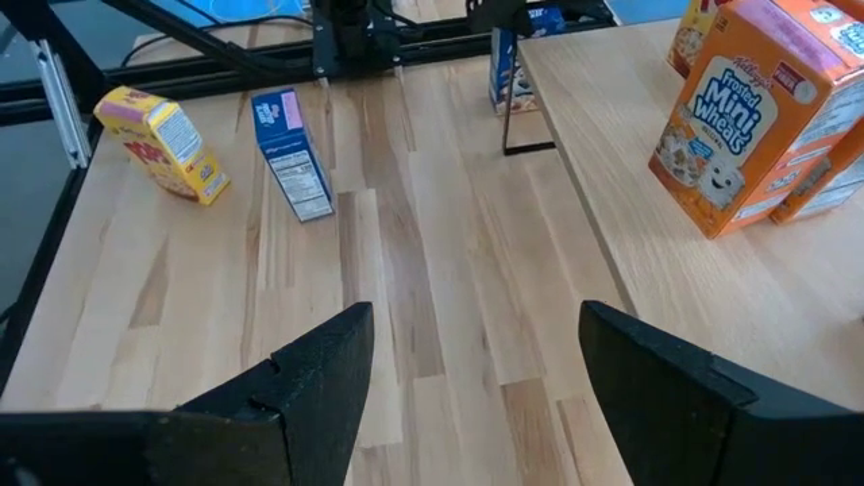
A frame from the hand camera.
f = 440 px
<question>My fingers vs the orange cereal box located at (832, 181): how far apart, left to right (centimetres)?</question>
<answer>21.3 centimetres to the right, more or less.</answer>
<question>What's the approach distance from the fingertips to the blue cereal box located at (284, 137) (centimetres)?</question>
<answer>The blue cereal box located at (284, 137): 30.6 centimetres.</answer>
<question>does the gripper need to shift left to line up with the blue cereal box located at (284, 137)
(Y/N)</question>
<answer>Y</answer>
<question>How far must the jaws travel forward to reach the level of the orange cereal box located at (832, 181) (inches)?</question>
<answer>Something like 5.9 inches.</answer>
